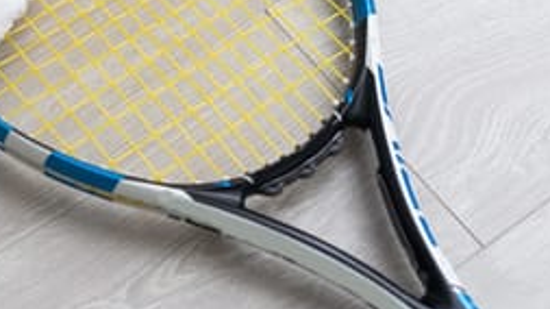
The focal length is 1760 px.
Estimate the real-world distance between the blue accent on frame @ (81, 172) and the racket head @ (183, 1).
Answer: Approximately 6.2 inches.
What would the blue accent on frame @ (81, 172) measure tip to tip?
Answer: 1.7 inches end to end.
